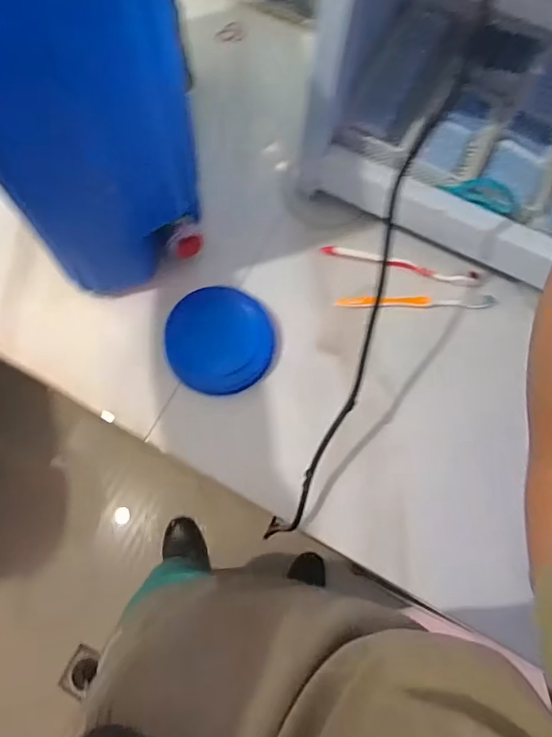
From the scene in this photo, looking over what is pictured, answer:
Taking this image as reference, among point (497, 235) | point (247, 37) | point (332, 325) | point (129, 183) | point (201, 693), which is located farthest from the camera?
point (247, 37)

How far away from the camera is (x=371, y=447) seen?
1.824ft

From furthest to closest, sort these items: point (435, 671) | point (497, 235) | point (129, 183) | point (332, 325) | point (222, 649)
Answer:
point (332, 325), point (497, 235), point (129, 183), point (222, 649), point (435, 671)

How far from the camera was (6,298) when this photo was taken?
0.590 meters

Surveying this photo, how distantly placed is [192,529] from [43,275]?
3.040 feet

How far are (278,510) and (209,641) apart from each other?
0.504 feet

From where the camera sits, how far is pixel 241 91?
0.745 meters

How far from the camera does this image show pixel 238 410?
0.560m

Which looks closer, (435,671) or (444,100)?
(435,671)

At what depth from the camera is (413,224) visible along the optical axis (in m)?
0.579

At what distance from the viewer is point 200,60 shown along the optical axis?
69.9cm

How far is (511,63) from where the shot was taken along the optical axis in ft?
1.925

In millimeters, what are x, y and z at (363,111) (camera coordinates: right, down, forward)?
(97, -289, 571)

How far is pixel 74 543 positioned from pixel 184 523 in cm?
29.4

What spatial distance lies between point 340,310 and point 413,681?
39.0cm

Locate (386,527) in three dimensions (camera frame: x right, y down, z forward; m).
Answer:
(0.110, 0.158, 0.535)

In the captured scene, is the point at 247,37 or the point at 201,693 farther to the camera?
the point at 247,37

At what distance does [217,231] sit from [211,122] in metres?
0.234

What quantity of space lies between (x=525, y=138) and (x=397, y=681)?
54.7 cm

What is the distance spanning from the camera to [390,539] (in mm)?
531

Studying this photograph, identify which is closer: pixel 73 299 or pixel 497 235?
pixel 497 235

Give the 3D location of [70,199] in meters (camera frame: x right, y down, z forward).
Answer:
(-0.182, -0.150, 0.441)

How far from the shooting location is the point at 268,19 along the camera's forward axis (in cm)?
71.8
